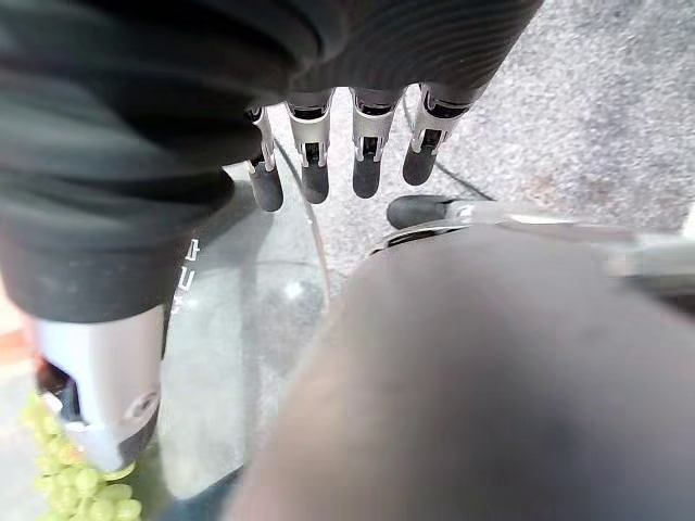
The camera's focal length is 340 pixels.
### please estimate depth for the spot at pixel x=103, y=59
around 1.5 in

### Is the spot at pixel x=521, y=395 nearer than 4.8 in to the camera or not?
yes

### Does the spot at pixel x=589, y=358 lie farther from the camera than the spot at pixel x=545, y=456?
yes

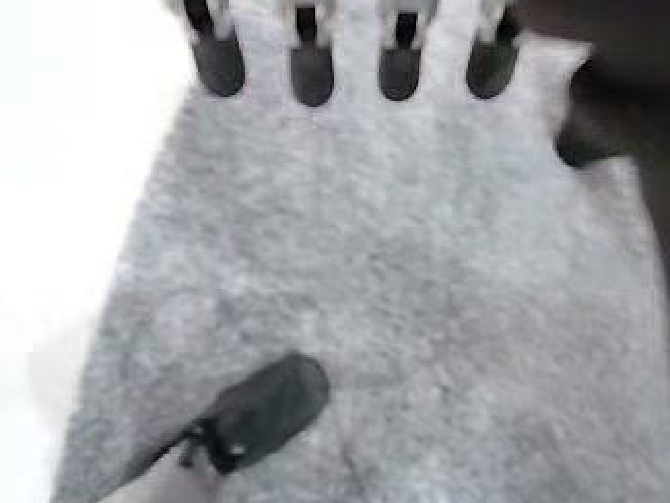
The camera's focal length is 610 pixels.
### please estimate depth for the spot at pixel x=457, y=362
around 23.3 in

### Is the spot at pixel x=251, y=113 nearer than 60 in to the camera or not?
yes

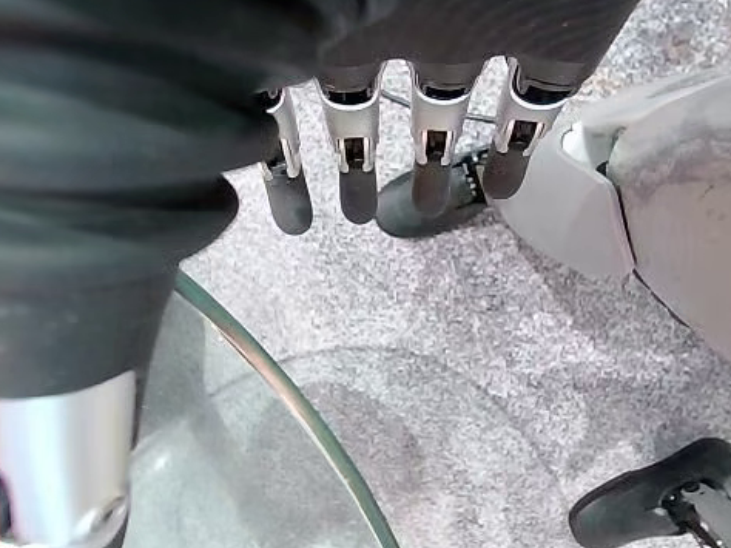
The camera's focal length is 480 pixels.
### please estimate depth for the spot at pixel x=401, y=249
around 21.8 in

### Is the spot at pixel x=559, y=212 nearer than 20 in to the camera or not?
yes

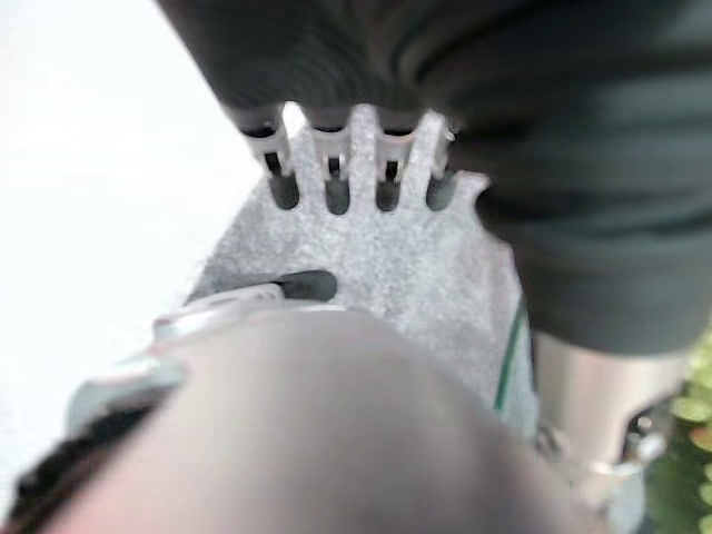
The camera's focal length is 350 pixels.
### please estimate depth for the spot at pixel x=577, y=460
around 4.1 in

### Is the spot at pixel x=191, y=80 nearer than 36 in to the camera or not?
yes

